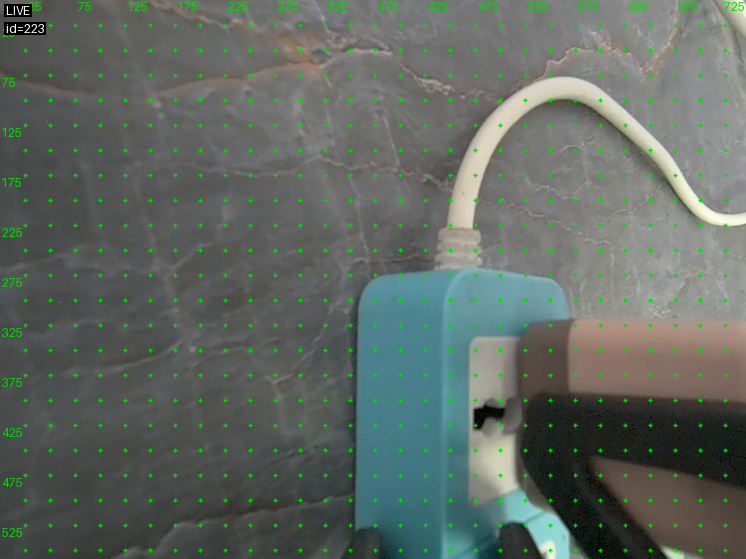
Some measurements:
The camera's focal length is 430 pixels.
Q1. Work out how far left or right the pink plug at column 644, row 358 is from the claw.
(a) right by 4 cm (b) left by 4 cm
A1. a

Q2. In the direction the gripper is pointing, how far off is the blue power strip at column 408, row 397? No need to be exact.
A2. 1 cm

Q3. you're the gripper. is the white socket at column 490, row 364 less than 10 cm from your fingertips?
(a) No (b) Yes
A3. b

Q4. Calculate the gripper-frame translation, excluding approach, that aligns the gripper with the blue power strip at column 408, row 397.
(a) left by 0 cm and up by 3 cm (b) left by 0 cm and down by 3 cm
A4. a

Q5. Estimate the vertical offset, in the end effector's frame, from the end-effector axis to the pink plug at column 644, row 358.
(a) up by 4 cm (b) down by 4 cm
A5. a

